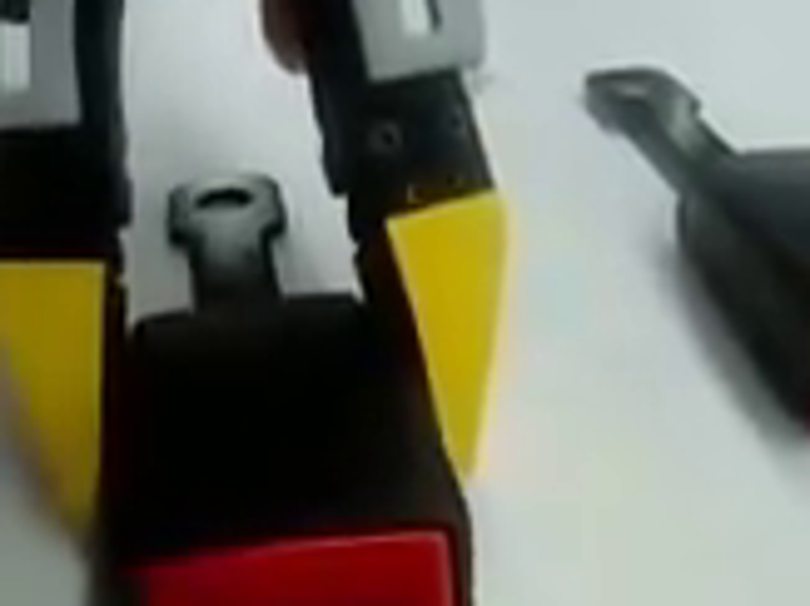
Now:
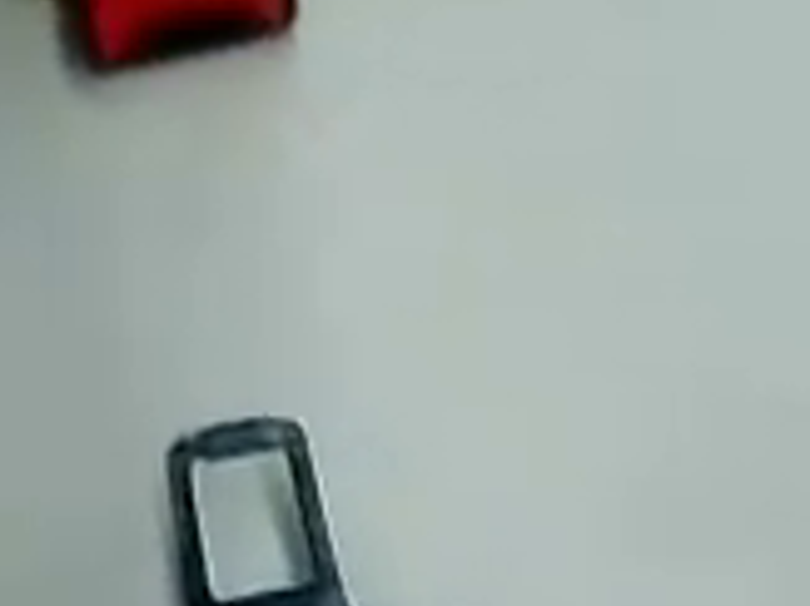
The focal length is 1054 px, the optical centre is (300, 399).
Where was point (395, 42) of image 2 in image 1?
out of view
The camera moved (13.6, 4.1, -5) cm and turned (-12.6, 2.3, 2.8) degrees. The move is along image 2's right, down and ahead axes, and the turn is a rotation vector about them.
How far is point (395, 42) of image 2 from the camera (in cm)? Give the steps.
In image 1: out of view, so can't triangulate
Estimated depth ≈ 23.0 cm
